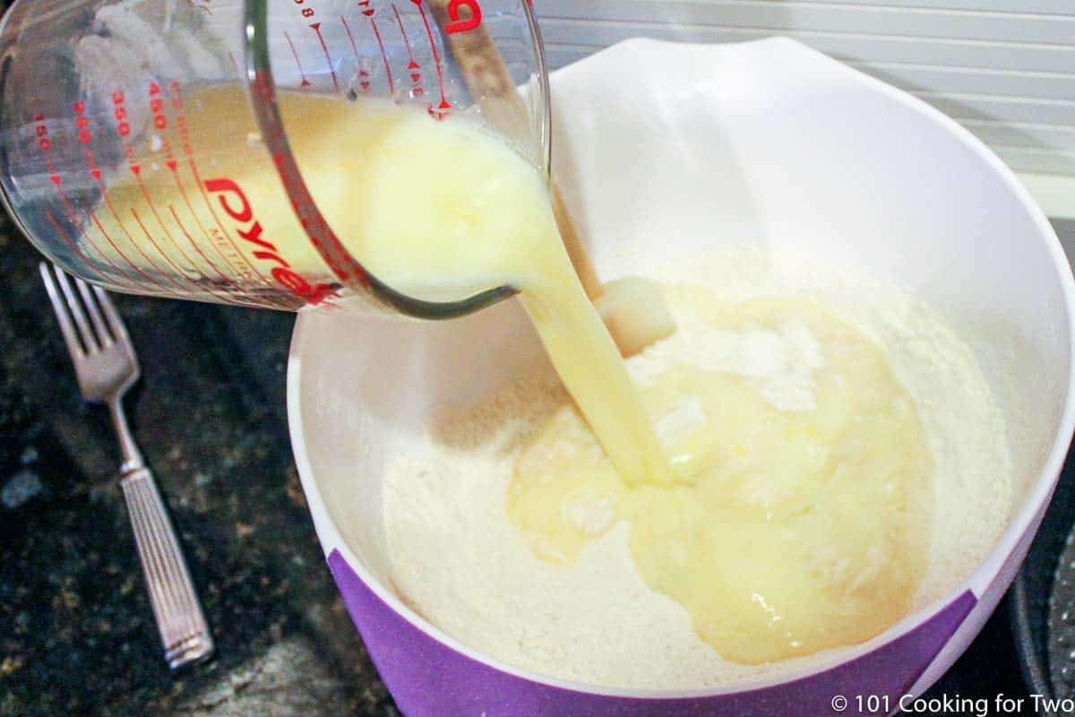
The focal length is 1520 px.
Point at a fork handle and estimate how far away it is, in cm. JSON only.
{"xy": [167, 573], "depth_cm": 61.5}
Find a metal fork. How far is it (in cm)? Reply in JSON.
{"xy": [136, 481], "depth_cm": 64.1}
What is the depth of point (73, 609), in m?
0.615
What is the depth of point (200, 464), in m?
0.651
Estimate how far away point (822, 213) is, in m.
0.642
